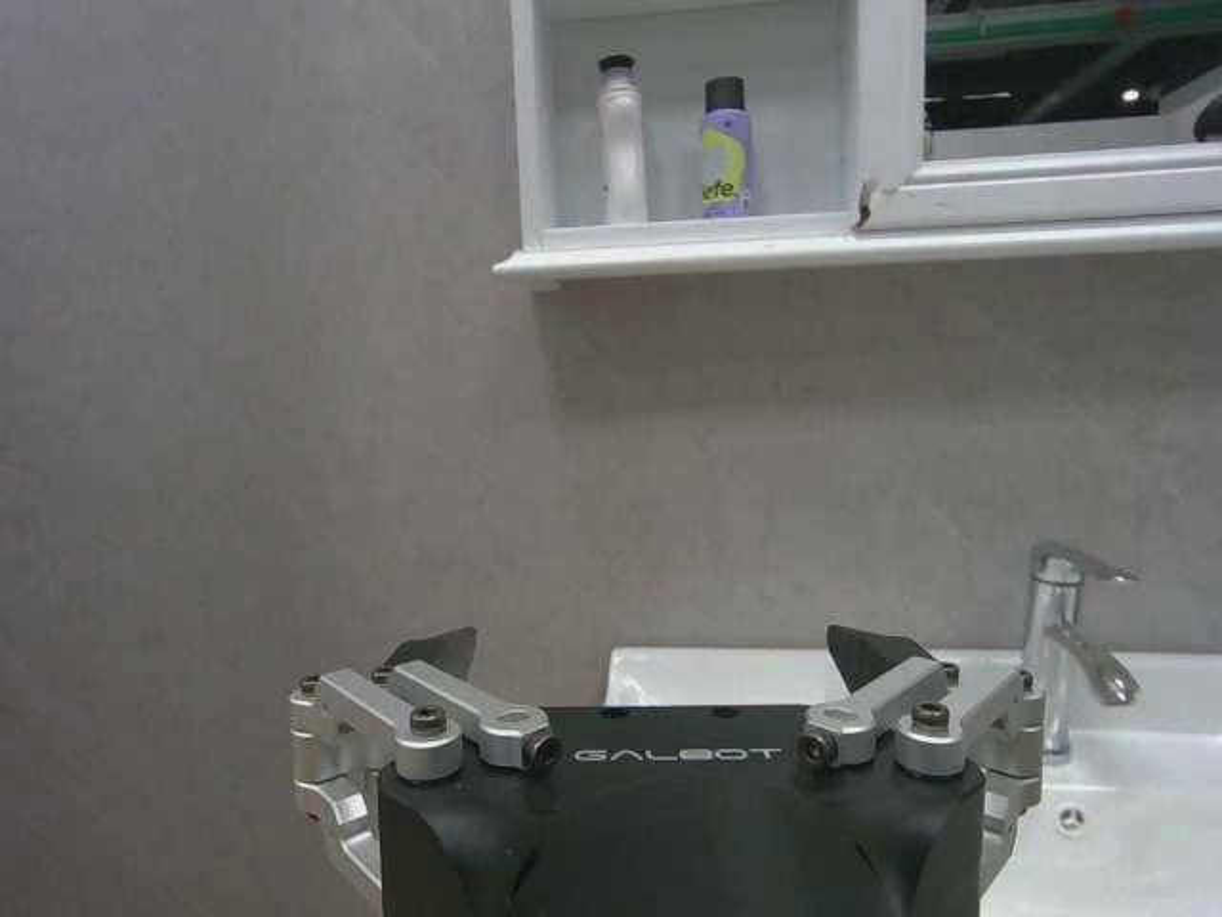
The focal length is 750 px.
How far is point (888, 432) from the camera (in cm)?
69.7
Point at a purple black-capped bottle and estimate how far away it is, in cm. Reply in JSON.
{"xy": [726, 153], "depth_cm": 59.7}
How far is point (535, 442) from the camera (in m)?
0.73
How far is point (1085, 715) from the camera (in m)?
0.69
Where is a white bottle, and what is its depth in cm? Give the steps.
Pixel: (623, 144)
Opposite edges: (615, 56), (629, 223)
Size in the image = √((629 - 615)² + (223 - 56)²) = 168 px
Real size ≈ 13.7 cm
Depth = focal length × real size / size in the image = 750 × 13.7 / 168 = 61.2 cm
